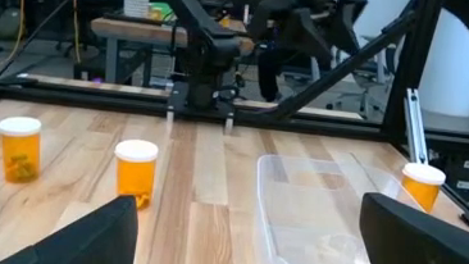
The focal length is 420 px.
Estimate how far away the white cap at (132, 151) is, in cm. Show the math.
Actual span ≈ 4.6 cm
Opposite edges: (115, 151), (158, 151)
Span in the image = 158 − 115 = 43 px
Distance = focal length × actual span / span in the image = 420 × 4.6 / 43 = 44.9 cm
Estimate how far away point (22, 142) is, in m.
0.465
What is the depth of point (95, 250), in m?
0.079
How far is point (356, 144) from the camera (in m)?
0.777
